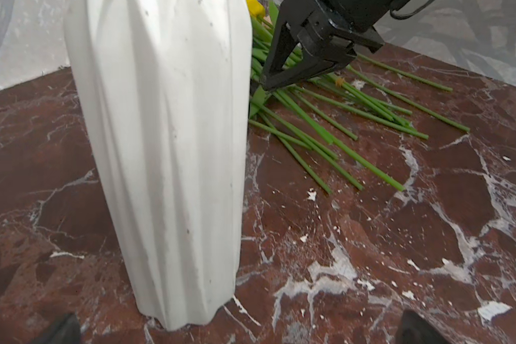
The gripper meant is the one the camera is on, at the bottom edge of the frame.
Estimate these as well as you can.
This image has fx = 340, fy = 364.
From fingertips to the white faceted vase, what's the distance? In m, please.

0.094 m

